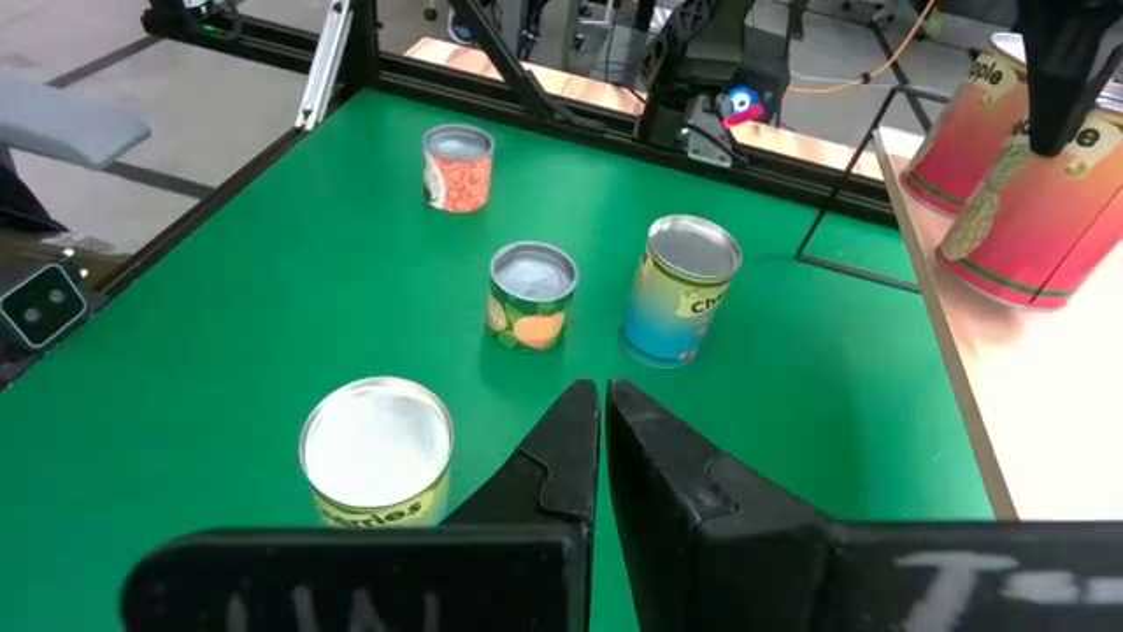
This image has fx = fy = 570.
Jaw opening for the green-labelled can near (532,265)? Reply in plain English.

Close to 57 millimeters.

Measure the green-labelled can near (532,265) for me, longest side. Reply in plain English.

I make the green-labelled can near (532,265) about 81 millimeters.

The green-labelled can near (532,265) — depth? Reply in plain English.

The depth is 427 millimeters.

